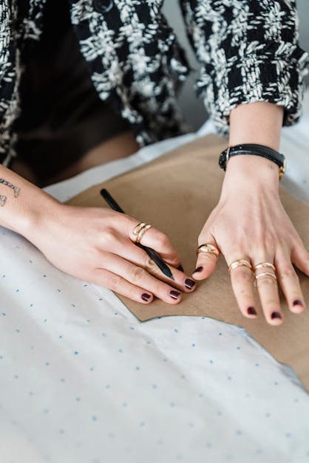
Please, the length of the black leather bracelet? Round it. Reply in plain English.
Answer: Around 0.06 m long.
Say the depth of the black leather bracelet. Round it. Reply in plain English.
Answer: I'd estimate 0.79 m.
